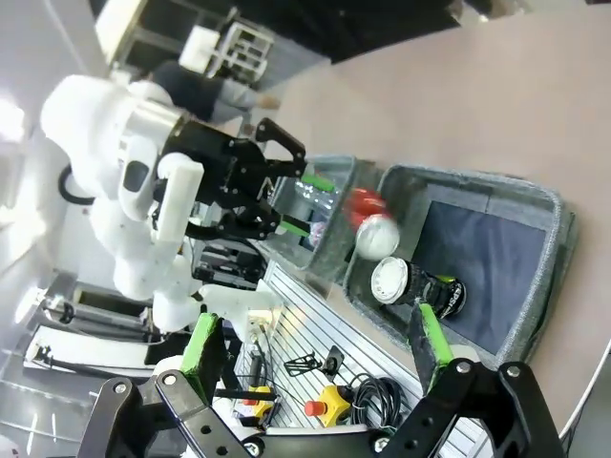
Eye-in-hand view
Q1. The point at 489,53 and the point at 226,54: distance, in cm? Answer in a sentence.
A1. distance from the point at 489,53 to the point at 226,54 is roughly 508.5 cm

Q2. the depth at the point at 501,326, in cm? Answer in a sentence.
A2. The point at 501,326 lies at roughly 36.1 cm from the camera.

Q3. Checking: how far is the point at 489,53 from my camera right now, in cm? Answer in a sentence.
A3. The point at 489,53 lies at roughly 46.9 cm from the camera.

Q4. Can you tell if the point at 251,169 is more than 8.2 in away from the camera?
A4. yes

